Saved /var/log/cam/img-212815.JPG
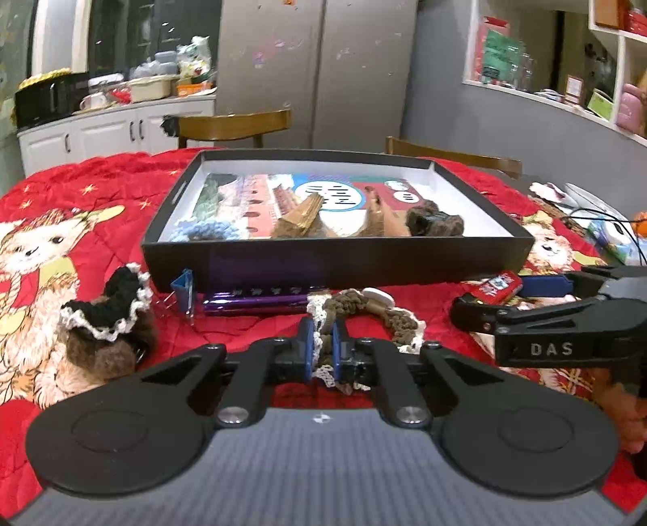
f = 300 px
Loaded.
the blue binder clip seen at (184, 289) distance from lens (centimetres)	17.2
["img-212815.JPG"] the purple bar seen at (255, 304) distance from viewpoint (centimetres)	18.4
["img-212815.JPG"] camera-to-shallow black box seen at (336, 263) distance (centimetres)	19.9
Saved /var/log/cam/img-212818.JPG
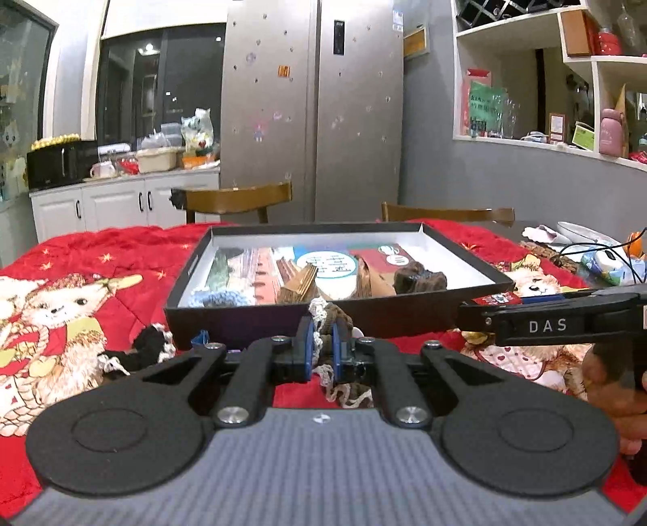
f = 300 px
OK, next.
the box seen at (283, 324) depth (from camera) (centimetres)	22.1
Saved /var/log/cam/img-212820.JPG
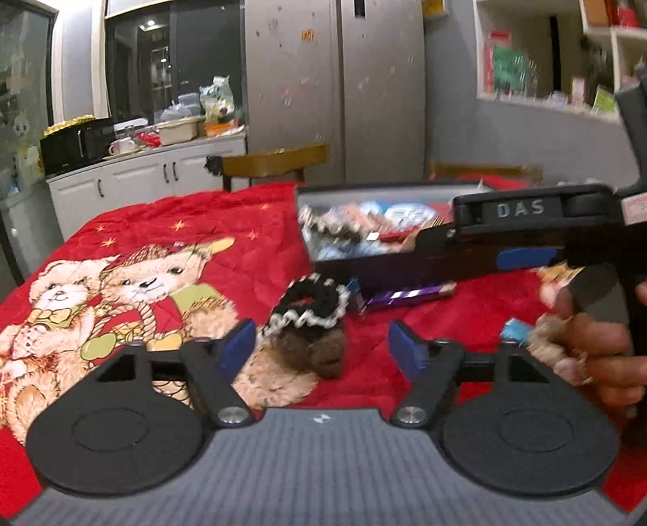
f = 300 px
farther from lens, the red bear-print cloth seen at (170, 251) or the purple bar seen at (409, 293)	red bear-print cloth
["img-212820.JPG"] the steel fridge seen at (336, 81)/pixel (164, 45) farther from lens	pixel (164, 45)
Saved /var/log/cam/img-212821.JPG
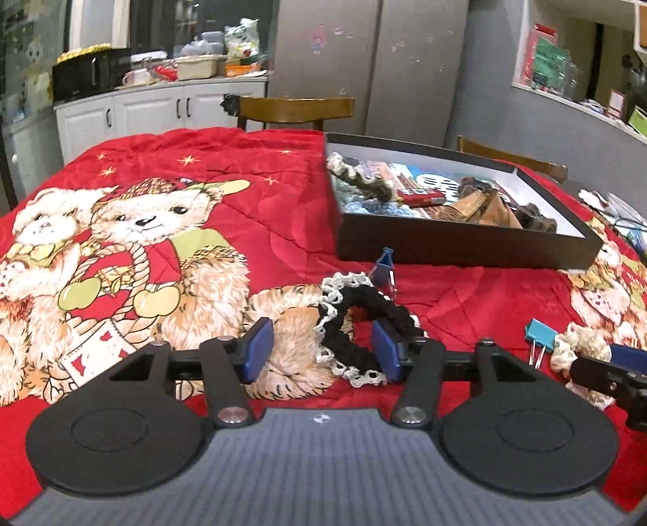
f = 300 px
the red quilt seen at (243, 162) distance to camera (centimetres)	37.3
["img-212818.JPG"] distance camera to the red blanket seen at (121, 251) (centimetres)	41.2
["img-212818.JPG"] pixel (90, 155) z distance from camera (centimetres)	148.5
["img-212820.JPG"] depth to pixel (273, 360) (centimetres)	19.8
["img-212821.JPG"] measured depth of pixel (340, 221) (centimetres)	21.2
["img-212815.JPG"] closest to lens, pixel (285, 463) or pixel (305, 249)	pixel (285, 463)
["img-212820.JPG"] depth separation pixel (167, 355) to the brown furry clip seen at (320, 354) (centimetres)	9.2
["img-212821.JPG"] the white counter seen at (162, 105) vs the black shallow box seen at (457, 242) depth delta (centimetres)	113.7
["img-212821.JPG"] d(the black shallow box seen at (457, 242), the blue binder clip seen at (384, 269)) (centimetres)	7.0
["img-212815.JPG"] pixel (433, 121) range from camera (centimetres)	129.3
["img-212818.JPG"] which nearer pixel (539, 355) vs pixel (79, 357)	pixel (79, 357)
